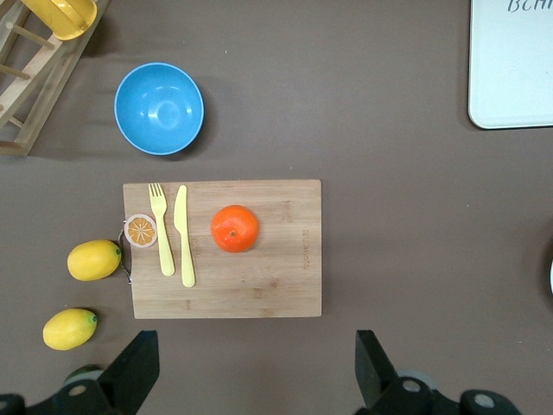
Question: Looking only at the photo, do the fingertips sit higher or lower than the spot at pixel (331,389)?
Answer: higher

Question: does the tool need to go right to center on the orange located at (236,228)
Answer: no

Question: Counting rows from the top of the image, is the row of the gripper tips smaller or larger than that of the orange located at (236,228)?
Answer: larger

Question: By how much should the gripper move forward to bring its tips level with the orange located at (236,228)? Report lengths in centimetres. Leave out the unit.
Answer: 34.3

